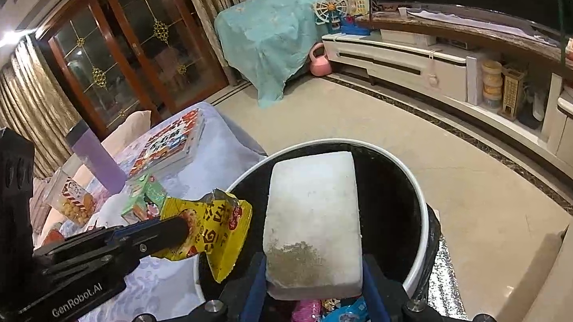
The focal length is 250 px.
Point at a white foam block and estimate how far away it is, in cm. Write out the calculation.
Position in the image: (312, 216)
Endpoints: (264, 232), (359, 223)
Span in the image = √((359 − 264)² + (232 − 223)²) = 95 px
True span ≈ 4.8 cm
Distance from the camera = focal length × true span / span in the image = 250 × 4.8 / 95 = 12.6 cm
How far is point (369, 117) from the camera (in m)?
1.204
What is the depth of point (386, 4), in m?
1.018
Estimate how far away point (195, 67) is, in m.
2.282
